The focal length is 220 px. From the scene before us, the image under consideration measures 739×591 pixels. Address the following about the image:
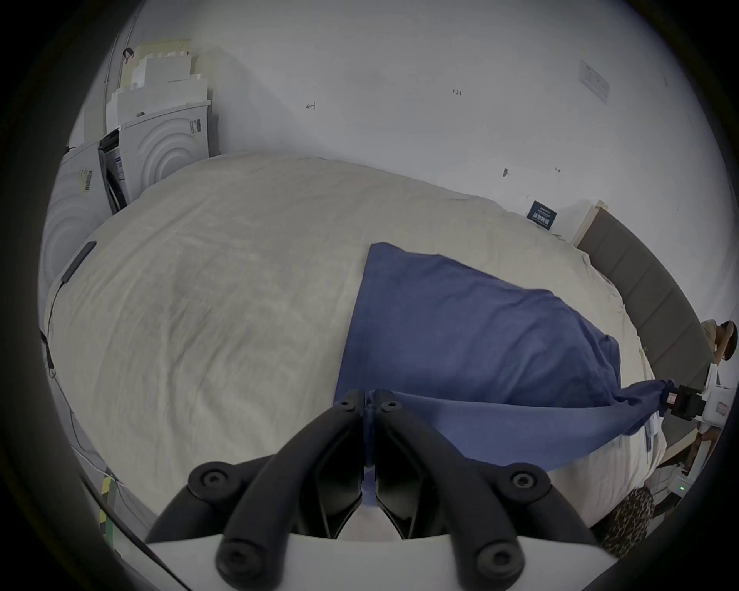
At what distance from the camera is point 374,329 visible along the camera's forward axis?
27.4 cm

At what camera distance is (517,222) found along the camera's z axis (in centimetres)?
75.3

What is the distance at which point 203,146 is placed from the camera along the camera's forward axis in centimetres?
76.5

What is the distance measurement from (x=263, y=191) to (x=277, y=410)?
0.546 metres

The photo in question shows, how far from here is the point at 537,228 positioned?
0.791 metres

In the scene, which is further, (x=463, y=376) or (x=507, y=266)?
(x=507, y=266)

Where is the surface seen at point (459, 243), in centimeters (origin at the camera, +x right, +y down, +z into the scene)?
(21.1, -12.4, 47.8)

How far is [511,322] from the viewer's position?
0.327 metres

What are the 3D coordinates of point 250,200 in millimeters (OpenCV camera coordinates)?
(-299, -239, 457)

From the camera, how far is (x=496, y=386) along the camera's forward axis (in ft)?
0.812

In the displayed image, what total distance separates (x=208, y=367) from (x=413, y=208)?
23.30 inches

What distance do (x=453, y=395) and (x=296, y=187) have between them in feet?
1.999

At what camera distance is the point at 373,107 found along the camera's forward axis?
73.4 centimetres

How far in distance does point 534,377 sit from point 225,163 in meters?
1.186

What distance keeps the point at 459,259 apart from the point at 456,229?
0.147 m

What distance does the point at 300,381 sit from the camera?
21.3 cm

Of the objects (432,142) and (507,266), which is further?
(432,142)

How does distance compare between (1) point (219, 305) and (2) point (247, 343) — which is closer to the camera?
(2) point (247, 343)

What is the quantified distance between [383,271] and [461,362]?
18.2 centimetres

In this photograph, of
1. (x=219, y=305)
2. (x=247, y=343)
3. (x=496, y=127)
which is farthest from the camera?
(x=496, y=127)

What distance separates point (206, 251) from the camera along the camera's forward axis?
31.3cm

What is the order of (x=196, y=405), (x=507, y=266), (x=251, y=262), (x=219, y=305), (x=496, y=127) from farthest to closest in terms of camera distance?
(x=496, y=127), (x=507, y=266), (x=251, y=262), (x=219, y=305), (x=196, y=405)

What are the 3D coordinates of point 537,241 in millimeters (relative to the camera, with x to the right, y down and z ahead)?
(646, -213, 664)
